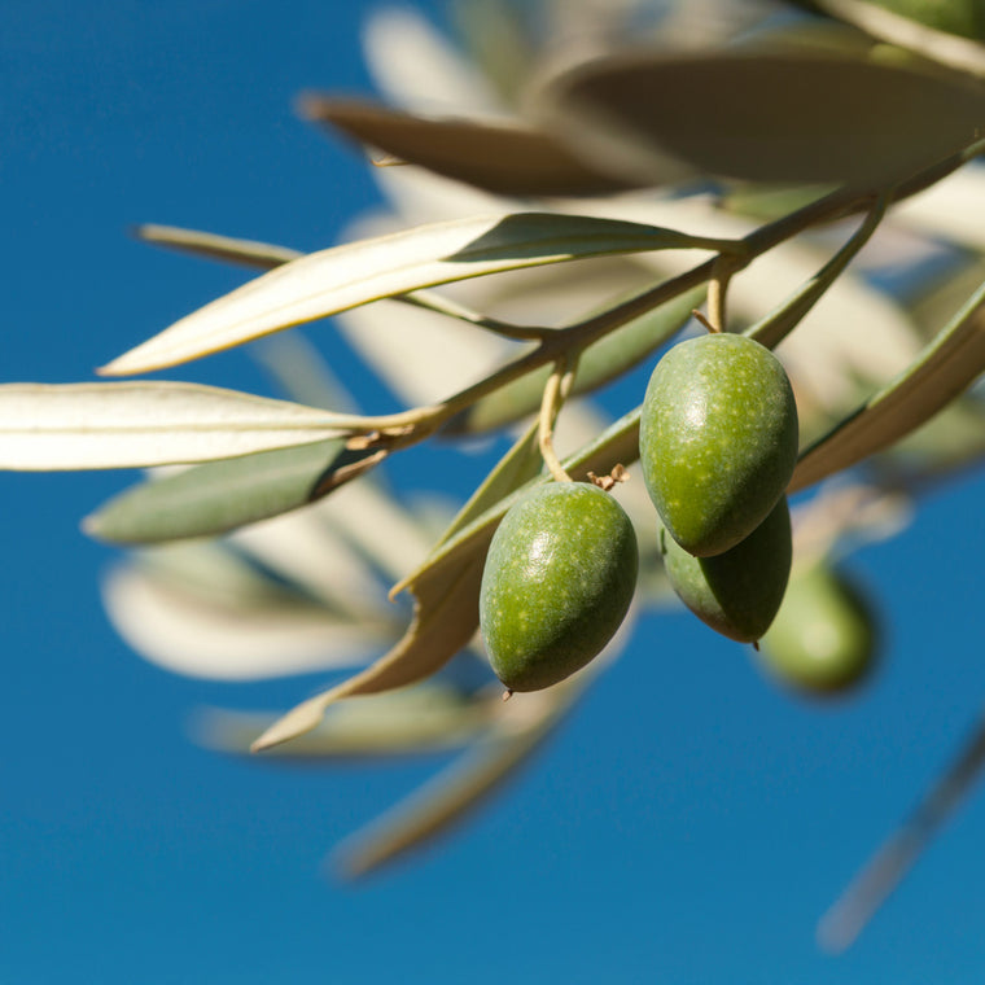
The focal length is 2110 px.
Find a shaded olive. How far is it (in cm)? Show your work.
Pixel: (717, 440)
Edge pixels: (706, 556), (727, 333)
Size in pixels = √((727 - 706)² + (556 - 333)²) = 224 px
Physical size ≈ 2.0 cm
Distance = focal length × physical size / size in pixels = 2110 × 2.0 / 224 = 18.8 cm
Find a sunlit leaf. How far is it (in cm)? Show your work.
Pixel: (392, 275)
Edge pixels: (106, 368), (718, 244)
Size in pixels = √((718 - 106)² + (368 - 244)²) = 624 px
Physical size ≈ 6.2 cm
Distance = focal length × physical size / size in pixels = 2110 × 6.2 / 624 = 21.0 cm
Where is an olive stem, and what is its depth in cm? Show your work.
Pixel: (551, 411)
Edge pixels: (555, 480), (564, 355)
Size in pixels = √((564 - 555)² + (480 - 355)²) = 125 px
Physical size ≈ 1.3 cm
Distance = focal length × physical size / size in pixels = 2110 × 1.3 / 125 = 21.9 cm
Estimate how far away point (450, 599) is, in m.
0.227
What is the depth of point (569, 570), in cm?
19.4
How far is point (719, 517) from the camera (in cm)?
18.9
